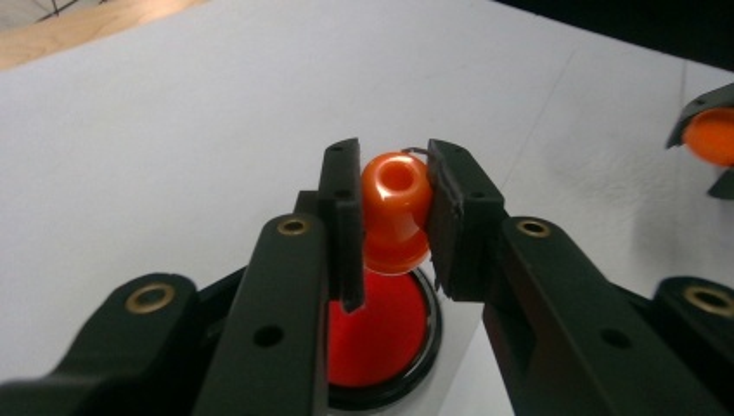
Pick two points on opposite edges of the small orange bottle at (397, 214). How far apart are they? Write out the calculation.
Actual size ≈ 3.4 cm
Edges: (397, 151), (397, 274)
Size in the image = 274 - 151 = 123 px
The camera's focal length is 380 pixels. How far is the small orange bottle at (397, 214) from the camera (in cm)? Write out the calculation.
Depth = focal length * actual size / size in the image = 380 * 3.4 / 123 = 10.5 cm
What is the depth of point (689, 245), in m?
0.200
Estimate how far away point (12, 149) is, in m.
0.189
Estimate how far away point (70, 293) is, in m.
0.145
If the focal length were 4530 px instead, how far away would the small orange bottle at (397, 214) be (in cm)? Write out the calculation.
Depth = focal length * actual size / size in the image = 4530 * 3.4 / 123 = 125.2 cm
